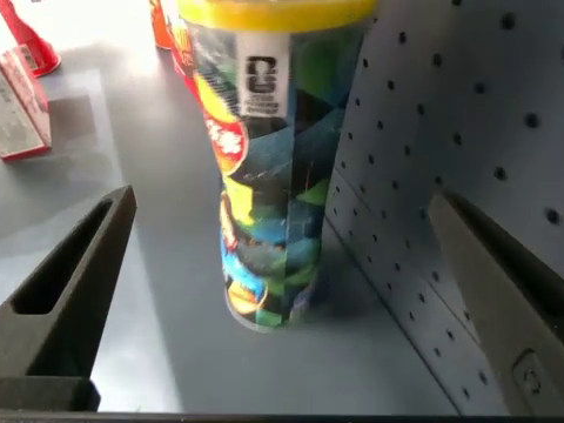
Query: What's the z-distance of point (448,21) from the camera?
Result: Relative to the camera, point (448,21) sits at a depth of 15.4 cm.
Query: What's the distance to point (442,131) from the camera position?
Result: The camera sees point (442,131) at a depth of 17.5 cm.
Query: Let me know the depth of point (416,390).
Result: By my estimate, point (416,390) is 24.1 cm from the camera.
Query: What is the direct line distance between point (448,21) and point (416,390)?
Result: Measured point to point, point (448,21) and point (416,390) are 20.5 cm apart.
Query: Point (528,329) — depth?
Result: From the lens, point (528,329) is about 8.1 cm away.
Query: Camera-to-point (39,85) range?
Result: From the viewpoint of this photo, point (39,85) is 42.6 cm away.
